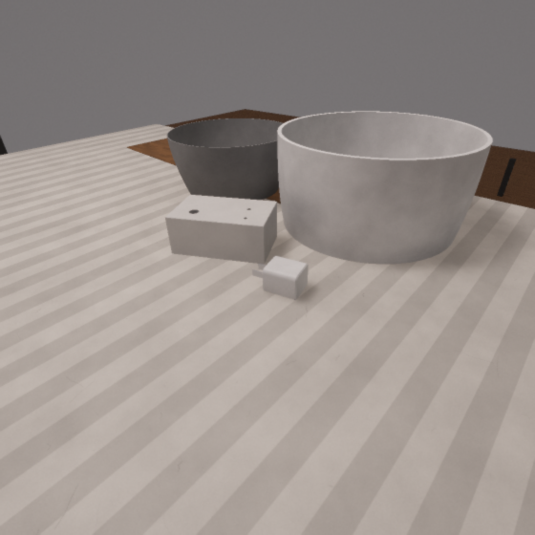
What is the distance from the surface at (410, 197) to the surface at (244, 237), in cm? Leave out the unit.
17.0

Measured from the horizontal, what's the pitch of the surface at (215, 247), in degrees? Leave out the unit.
90

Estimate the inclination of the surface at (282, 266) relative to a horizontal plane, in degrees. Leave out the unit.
0

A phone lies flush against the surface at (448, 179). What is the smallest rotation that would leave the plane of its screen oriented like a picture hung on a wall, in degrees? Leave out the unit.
1

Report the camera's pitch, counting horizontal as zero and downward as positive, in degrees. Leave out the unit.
33

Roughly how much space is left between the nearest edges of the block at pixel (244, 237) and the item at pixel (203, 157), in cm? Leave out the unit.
6.4

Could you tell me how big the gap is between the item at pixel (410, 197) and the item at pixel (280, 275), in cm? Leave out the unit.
5.8

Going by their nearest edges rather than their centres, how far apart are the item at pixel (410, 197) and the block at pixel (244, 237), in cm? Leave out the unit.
1.1

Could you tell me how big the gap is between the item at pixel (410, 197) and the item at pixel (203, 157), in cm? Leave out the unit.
1.6

